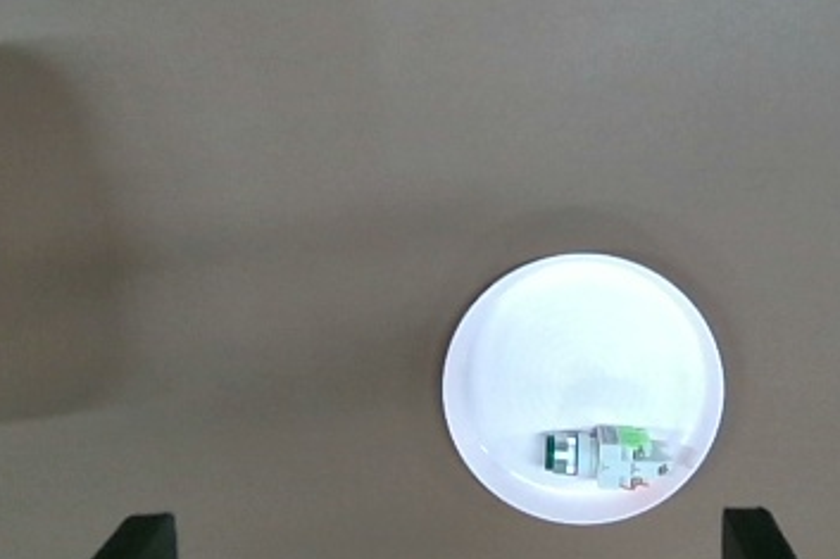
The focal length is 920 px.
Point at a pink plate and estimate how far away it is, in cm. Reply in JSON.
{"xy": [531, 355], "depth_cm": 61.3}
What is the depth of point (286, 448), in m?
0.63
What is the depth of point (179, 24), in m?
0.60
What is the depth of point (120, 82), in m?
0.61
